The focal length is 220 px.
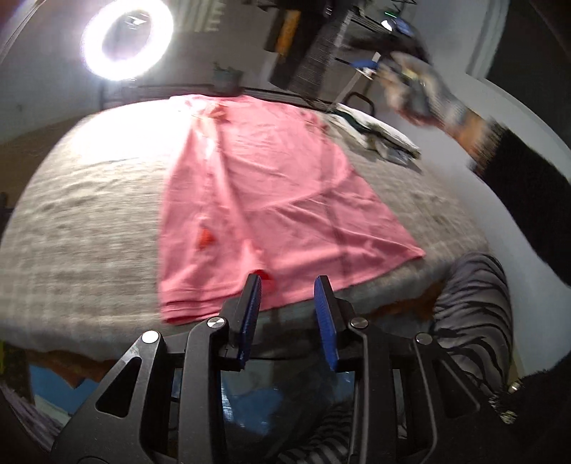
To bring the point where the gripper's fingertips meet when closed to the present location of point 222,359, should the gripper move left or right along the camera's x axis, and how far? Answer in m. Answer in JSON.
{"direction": "left", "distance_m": 0.021}

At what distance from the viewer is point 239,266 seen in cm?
21.2

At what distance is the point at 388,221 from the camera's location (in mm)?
333

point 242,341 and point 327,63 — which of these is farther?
point 327,63

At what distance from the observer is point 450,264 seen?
12.45 inches

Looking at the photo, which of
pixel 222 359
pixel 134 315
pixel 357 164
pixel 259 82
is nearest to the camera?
pixel 222 359

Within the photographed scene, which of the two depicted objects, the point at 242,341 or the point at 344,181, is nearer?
the point at 242,341

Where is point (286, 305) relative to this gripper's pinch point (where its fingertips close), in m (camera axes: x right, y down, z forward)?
(0.001, 0.039, 0.069)

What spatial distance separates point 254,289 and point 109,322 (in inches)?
6.34

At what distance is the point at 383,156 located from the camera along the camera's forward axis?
545mm

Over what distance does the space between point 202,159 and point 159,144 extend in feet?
0.337

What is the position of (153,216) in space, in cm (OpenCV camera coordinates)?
(-15.8, -1.3, 23.0)

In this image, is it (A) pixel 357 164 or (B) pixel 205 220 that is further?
(A) pixel 357 164

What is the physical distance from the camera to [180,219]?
0.758 ft

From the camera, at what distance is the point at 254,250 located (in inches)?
9.06

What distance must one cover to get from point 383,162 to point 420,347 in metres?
0.553

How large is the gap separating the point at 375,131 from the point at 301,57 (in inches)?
22.32

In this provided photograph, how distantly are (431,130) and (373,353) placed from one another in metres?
1.477

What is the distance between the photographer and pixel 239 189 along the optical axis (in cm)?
29.1

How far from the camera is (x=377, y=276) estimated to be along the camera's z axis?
24.8cm

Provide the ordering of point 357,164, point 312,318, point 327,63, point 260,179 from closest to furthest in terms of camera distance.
point 312,318, point 260,179, point 357,164, point 327,63

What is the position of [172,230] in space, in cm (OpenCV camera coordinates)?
(-12.5, 0.4, 22.0)

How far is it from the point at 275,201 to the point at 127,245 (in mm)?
194

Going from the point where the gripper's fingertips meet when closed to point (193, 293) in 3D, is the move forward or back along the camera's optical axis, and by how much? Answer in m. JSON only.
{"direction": "forward", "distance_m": 0.049}

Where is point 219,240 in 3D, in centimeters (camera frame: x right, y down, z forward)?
(-7.1, 1.4, 22.6)

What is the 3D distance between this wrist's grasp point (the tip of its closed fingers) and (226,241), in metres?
0.119

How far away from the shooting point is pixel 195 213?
9.55 inches
